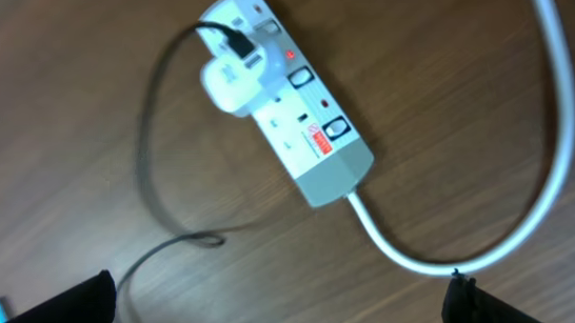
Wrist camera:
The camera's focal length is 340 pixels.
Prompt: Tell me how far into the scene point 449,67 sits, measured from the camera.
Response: ~28.7 cm

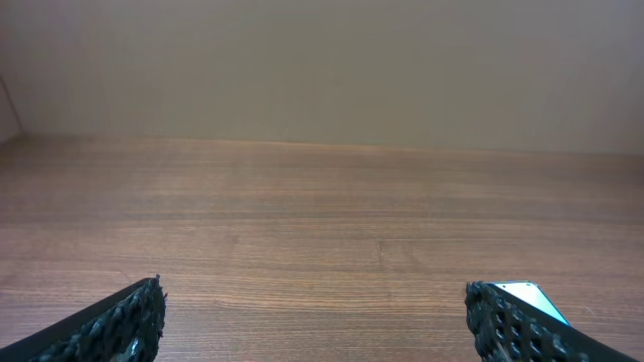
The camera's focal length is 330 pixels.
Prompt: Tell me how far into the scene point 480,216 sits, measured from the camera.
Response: ~44.0 cm

